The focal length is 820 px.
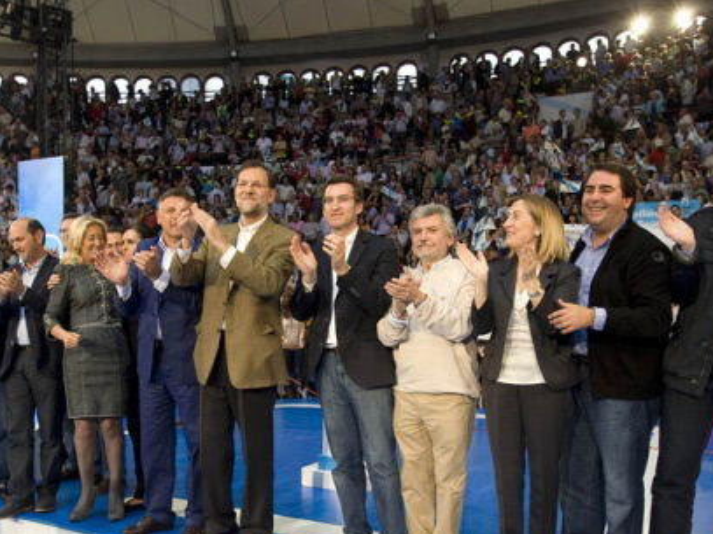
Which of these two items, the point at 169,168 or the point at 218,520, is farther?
the point at 169,168

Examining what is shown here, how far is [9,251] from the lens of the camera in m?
14.5

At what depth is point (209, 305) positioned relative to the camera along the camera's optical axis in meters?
4.27

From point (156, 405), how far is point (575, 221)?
31.3ft

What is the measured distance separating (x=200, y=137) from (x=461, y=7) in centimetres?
827

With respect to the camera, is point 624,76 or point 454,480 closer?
point 454,480

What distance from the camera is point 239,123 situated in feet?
75.7

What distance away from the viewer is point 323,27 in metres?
24.9

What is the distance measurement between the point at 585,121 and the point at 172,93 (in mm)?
12569

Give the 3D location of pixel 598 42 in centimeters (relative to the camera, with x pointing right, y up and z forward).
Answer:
(612, 572, 2143)

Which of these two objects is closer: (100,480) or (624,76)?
(100,480)

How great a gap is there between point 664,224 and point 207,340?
2244 mm

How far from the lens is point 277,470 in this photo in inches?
250

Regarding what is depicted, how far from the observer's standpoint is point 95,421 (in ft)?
16.4

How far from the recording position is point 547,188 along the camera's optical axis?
14614 mm

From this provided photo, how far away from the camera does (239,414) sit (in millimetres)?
4180

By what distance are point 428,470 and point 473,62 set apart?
21.0 m

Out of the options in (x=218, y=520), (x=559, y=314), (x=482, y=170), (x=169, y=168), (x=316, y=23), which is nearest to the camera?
(x=559, y=314)

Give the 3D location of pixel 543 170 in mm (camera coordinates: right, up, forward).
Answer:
(3410, 1768, 15334)

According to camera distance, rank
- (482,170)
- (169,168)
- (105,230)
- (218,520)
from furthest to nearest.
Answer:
1. (169,168)
2. (482,170)
3. (105,230)
4. (218,520)

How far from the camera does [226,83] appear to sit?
2571cm

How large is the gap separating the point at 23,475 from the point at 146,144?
709 inches

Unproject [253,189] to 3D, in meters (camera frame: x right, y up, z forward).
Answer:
(-0.53, 0.39, 4.12)
